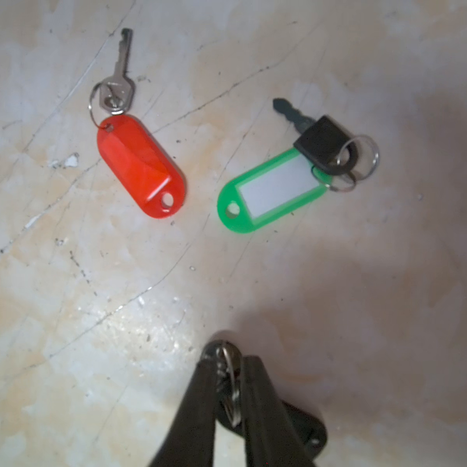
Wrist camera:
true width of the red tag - 0.022 m.
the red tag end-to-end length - 0.050 m.
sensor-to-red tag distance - 0.113 m.
